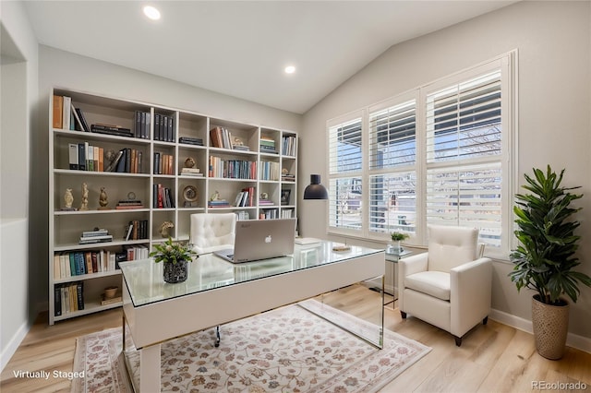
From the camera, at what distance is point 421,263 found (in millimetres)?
2746

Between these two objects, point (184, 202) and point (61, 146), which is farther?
point (184, 202)

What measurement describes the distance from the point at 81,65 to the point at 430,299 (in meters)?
4.10

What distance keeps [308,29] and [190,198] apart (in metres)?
2.39

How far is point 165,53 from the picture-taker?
9.44 ft

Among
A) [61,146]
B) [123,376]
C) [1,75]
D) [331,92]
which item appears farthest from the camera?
[331,92]

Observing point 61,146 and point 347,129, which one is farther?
point 347,129

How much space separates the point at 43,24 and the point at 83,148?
1096 millimetres

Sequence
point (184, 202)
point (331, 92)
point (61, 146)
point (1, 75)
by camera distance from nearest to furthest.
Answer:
point (1, 75) → point (61, 146) → point (184, 202) → point (331, 92)

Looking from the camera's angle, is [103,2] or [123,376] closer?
[123,376]

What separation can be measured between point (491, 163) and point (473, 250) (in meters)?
0.84

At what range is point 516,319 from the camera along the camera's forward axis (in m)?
2.40

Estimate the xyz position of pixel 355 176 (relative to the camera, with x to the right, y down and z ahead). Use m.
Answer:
(0.83, -0.28, 3.73)

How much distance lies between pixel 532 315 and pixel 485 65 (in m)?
2.23

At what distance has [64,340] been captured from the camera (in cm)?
220

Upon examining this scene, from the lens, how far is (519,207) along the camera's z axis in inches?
93.4

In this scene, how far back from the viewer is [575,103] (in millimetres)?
2113

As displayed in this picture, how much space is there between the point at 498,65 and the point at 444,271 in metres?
2.00

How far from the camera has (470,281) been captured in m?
2.23

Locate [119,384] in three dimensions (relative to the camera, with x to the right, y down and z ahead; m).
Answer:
(-1.12, 1.20, 1.71)

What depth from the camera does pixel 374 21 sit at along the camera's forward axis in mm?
2818

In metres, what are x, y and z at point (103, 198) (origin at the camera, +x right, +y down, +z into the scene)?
(-2.00, 0.02, 2.80)

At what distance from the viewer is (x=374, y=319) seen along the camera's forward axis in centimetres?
261
